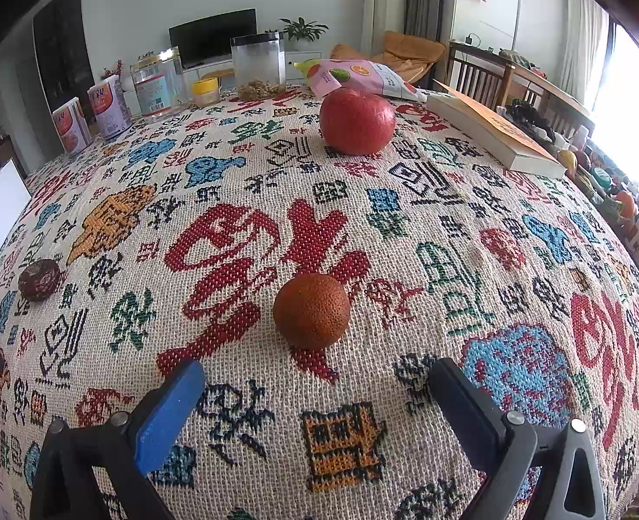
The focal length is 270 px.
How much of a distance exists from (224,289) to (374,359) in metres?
0.08

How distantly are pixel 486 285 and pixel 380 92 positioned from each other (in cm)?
36.1

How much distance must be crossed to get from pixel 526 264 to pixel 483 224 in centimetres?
4.5

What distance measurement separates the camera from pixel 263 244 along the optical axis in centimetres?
15.5

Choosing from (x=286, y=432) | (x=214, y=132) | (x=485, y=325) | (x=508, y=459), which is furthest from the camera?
(x=214, y=132)

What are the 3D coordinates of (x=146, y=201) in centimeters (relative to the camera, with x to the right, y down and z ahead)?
(-14.9, -5.5, 19.3)

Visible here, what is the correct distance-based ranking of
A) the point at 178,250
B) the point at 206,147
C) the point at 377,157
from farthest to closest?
the point at 206,147, the point at 377,157, the point at 178,250

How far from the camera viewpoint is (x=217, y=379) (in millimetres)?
103

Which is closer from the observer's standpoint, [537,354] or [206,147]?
[537,354]

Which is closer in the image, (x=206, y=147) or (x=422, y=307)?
(x=422, y=307)

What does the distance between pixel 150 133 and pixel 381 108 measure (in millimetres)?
332

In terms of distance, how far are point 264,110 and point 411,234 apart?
288 millimetres

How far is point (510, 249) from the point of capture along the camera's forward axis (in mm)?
155

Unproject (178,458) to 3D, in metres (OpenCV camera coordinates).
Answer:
(-0.060, 0.083, 0.078)

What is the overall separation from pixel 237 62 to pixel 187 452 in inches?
19.09

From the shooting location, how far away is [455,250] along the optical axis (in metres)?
0.15

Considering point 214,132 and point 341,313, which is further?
point 214,132

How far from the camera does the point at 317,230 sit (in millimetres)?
163

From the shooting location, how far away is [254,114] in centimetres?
31.4

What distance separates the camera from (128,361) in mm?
104

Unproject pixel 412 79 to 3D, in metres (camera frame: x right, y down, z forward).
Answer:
(0.620, -1.235, 1.418)

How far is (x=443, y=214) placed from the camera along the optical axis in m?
0.18

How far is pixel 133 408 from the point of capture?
89 millimetres
